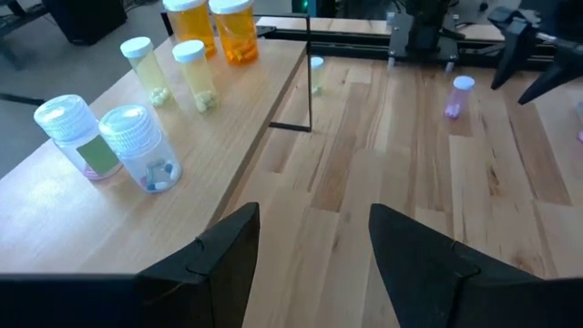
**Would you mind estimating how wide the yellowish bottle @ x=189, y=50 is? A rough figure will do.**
Around 23 millimeters

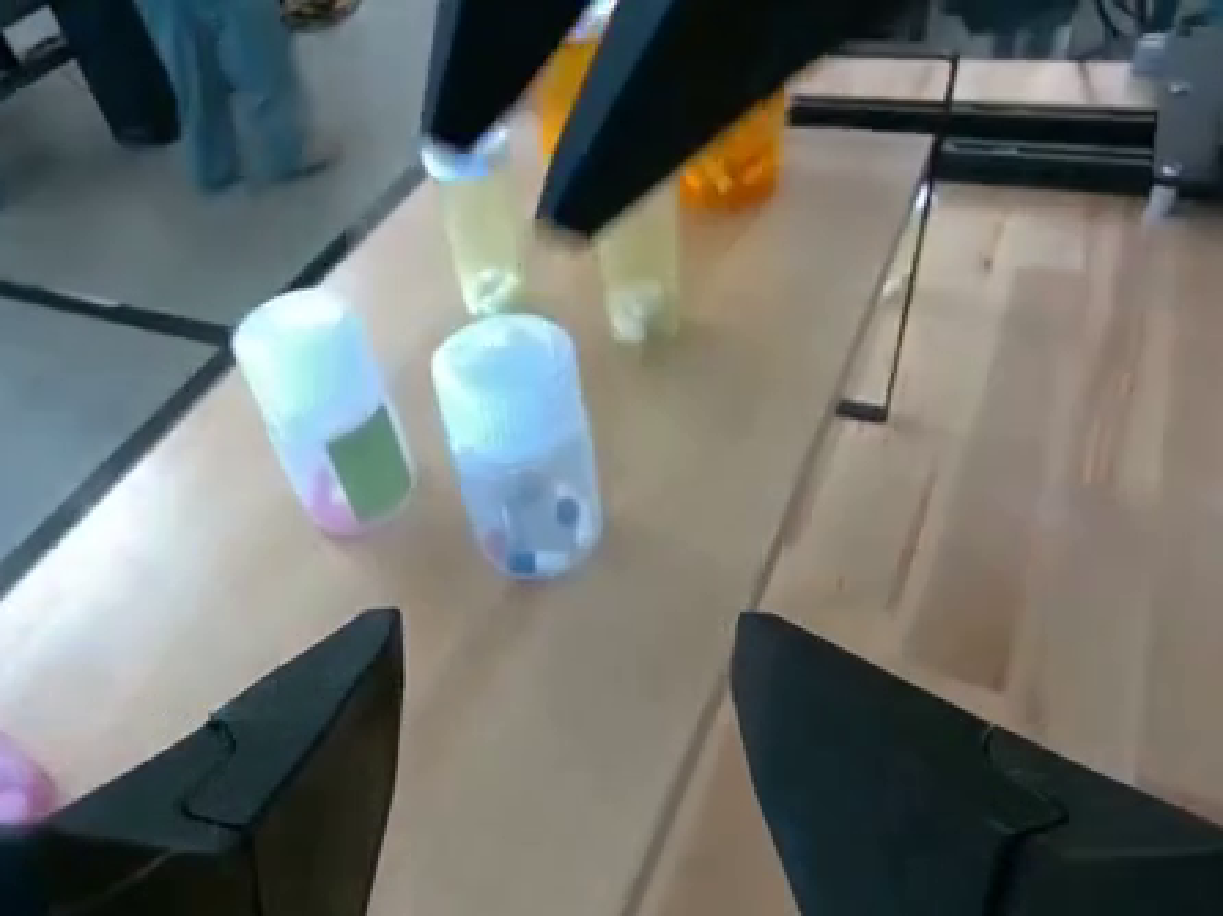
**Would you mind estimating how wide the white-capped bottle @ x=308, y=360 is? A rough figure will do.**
Around 31 millimeters

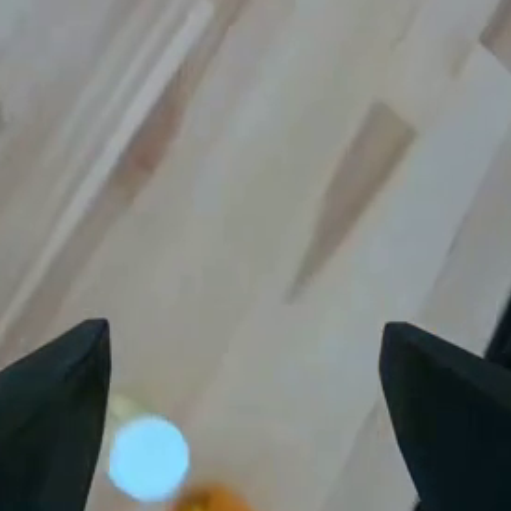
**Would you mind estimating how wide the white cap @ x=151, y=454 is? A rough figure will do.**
Around 28 millimeters

